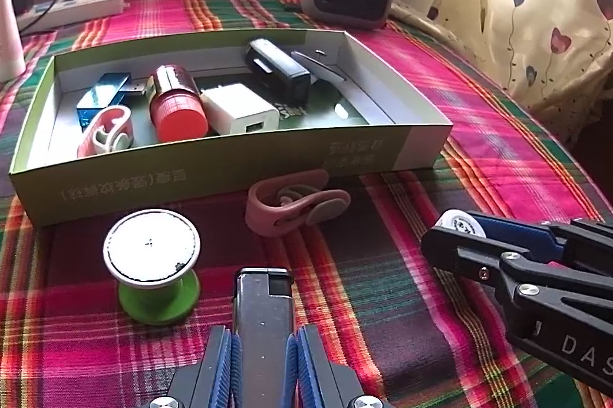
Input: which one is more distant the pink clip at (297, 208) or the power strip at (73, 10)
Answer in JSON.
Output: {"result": "power strip"}
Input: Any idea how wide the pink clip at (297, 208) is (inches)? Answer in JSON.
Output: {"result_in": 1.0}
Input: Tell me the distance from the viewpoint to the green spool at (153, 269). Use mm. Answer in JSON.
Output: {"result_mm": 114}
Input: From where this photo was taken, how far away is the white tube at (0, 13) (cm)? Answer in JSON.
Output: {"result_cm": 20.5}
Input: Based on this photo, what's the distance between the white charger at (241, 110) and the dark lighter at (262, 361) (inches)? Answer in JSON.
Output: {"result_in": 5.4}
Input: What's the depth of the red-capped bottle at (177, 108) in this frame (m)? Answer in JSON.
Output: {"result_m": 0.176}
